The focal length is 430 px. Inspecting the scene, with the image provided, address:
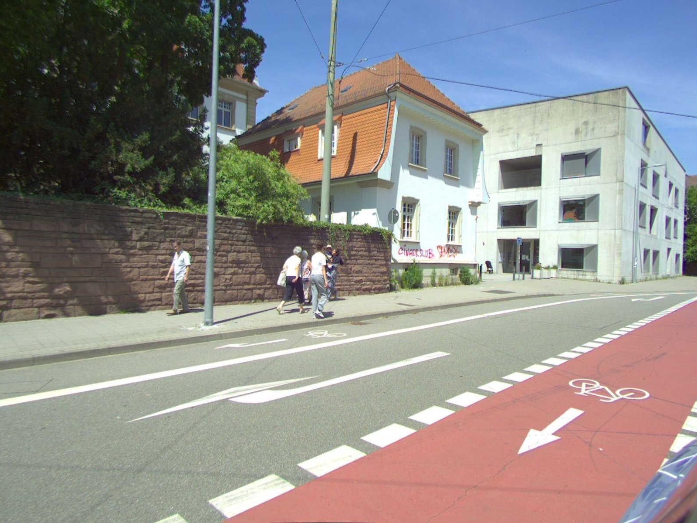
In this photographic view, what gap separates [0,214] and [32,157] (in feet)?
13.8

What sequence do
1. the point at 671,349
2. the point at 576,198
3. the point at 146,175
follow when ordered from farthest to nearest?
1. the point at 576,198
2. the point at 146,175
3. the point at 671,349

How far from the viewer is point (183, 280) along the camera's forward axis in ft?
32.0

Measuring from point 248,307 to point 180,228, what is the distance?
2575 millimetres

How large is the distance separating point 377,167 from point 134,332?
1164 centimetres

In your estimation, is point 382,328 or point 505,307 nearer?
point 382,328

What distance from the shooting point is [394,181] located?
1826cm

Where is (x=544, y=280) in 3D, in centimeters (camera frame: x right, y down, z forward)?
(1254, 118, 2850)

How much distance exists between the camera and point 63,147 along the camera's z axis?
11242 millimetres

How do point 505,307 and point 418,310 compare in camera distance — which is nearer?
point 418,310

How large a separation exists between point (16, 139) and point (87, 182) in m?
2.35

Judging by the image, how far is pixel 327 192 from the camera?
15.8 m

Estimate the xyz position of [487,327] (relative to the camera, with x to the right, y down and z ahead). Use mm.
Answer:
(3149, 1429, 10041)

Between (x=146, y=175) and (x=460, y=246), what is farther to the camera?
(x=460, y=246)

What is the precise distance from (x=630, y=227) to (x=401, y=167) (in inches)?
904

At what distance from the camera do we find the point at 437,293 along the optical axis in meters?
16.8

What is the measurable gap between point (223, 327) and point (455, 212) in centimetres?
1662

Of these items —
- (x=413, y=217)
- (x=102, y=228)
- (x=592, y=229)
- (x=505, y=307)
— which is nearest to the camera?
(x=102, y=228)

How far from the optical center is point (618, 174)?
3202cm

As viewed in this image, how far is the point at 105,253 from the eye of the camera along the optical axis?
929cm

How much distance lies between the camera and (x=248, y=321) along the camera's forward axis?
9189mm

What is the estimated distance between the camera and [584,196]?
3395 cm

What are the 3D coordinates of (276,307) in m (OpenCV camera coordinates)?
(-1.75, 1.09, 10.50)
